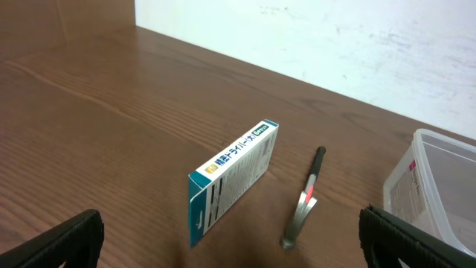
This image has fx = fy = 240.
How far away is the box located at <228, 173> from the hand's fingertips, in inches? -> 5.3 inches.
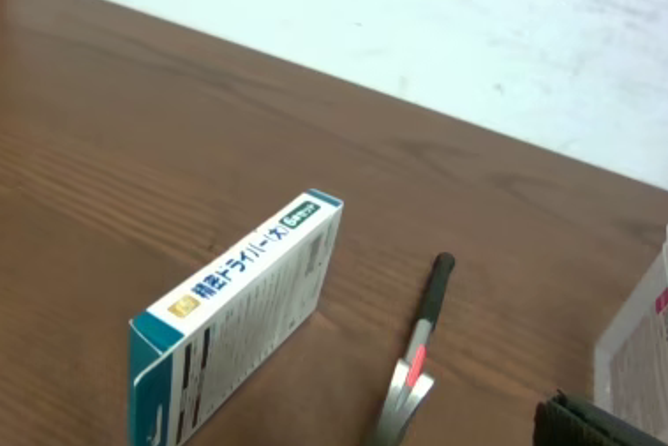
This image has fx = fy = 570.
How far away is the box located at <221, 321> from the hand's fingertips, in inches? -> 5.2 inches.
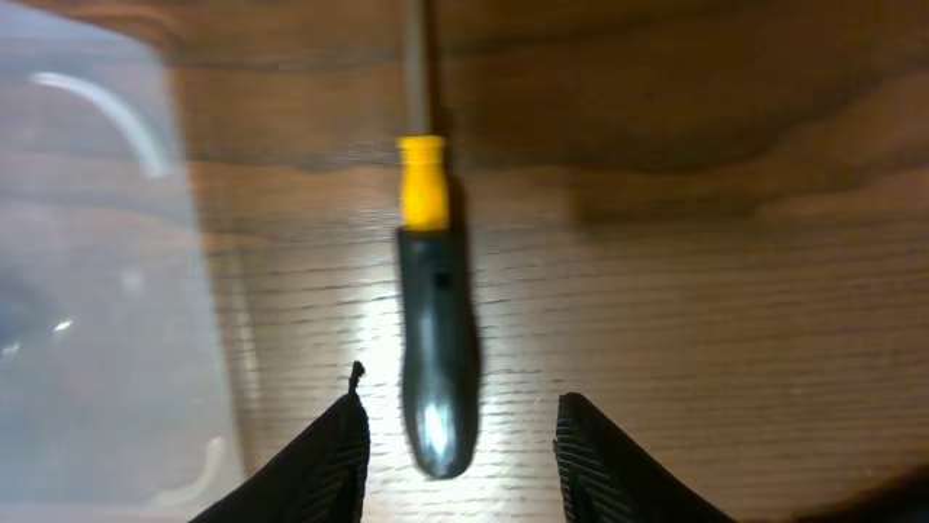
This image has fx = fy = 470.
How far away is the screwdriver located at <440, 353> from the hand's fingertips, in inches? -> 1.4 inches.
